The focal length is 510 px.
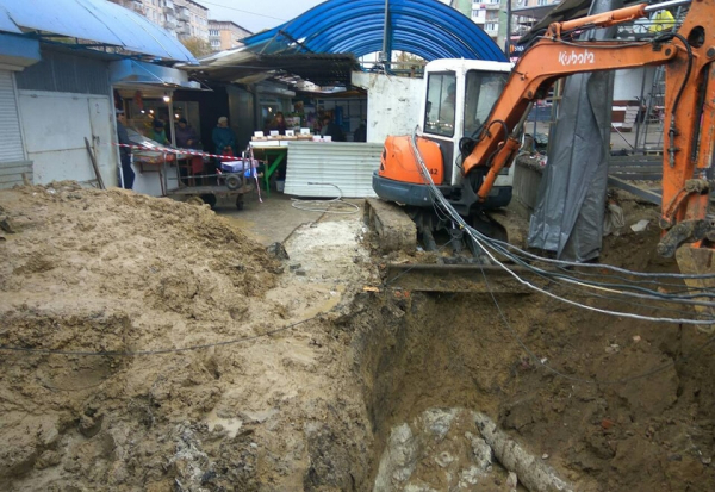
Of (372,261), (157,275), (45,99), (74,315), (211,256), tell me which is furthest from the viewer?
(45,99)

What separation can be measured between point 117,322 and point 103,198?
2666 mm

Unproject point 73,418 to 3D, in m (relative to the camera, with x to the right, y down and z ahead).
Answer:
(-1.92, 1.17, 3.42)

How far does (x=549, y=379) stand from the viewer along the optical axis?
19.1ft

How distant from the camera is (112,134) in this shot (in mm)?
9773

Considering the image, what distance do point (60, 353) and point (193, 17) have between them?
72913 mm

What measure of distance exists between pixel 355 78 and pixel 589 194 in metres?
7.69

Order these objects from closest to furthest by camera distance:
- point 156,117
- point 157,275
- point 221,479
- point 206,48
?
point 221,479, point 157,275, point 156,117, point 206,48

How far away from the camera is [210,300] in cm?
483

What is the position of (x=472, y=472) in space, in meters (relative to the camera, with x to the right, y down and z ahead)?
(1.28, 2.52, 5.64)

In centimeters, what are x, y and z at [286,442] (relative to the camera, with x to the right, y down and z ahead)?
(-47, 129, 333)

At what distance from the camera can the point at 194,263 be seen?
5340 millimetres

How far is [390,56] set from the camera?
14.6 metres

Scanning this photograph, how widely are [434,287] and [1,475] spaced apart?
4.50 meters

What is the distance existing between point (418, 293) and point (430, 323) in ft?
1.40

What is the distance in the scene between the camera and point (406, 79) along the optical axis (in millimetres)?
11977

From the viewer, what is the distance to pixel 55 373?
360 centimetres

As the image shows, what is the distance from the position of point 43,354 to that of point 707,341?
5.60 metres

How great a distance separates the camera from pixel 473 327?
6441 millimetres

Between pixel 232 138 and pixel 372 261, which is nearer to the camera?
pixel 372 261

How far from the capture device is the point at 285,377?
3.96 m

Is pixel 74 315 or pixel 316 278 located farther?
pixel 316 278

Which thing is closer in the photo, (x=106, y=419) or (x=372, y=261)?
(x=106, y=419)
